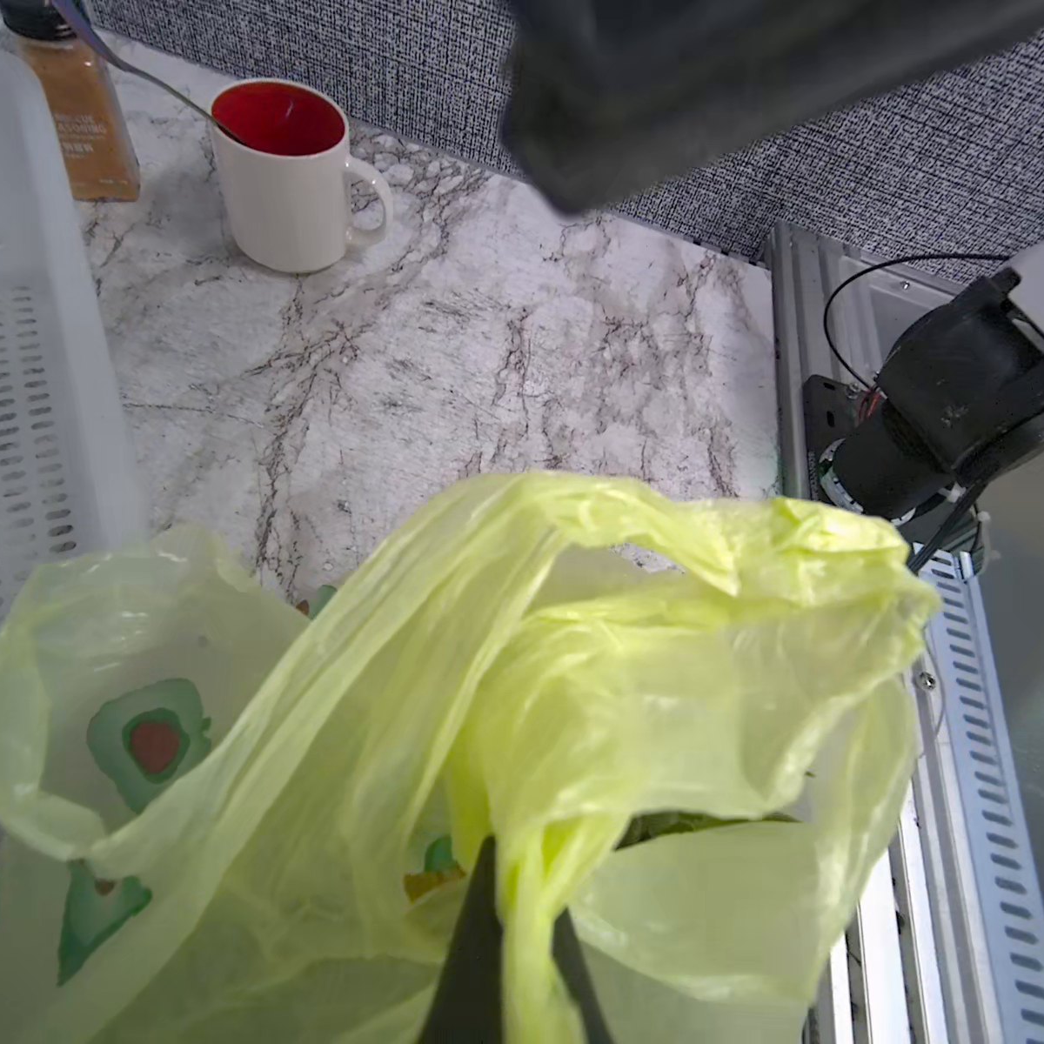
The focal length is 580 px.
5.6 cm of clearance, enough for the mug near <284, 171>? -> No.
